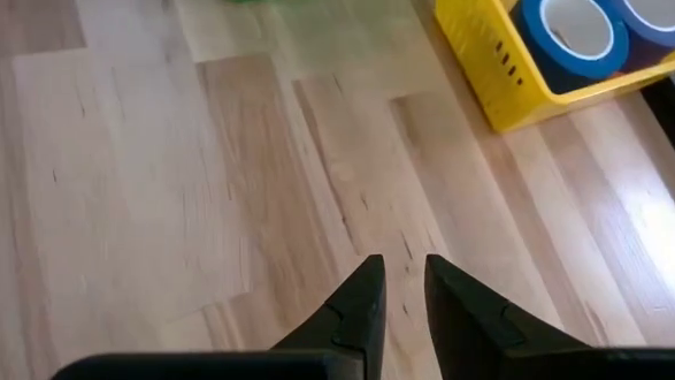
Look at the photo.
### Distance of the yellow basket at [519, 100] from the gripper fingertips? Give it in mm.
118 mm.

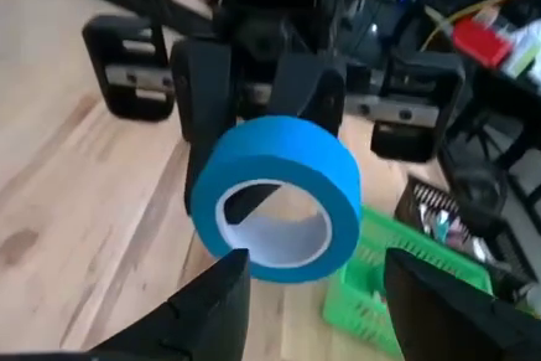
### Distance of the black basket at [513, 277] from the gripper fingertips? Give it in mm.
396 mm.

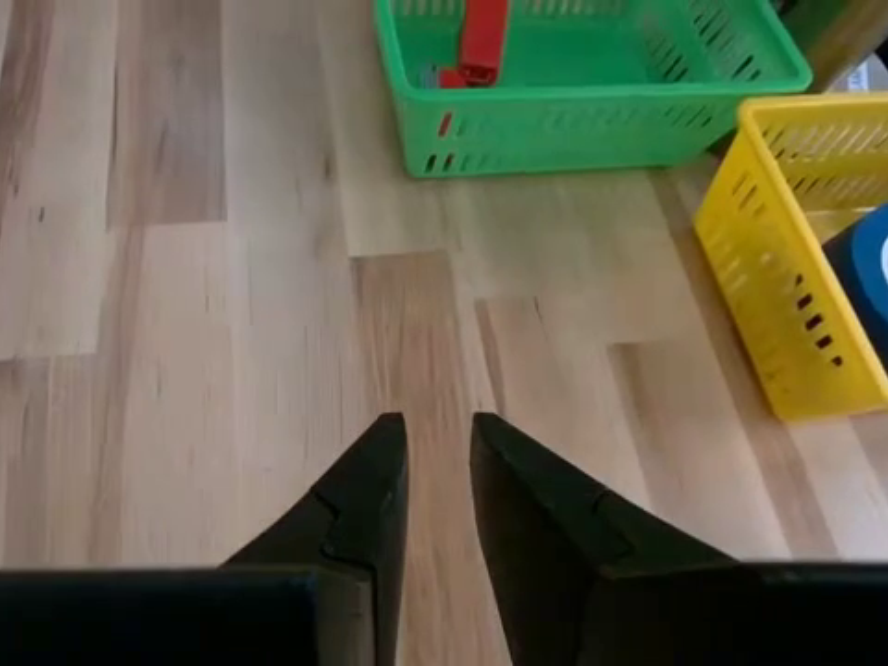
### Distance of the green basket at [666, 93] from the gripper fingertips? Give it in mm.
157 mm.

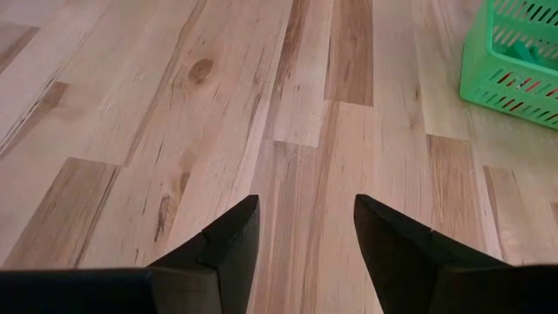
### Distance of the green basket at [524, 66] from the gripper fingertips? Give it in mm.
201 mm.

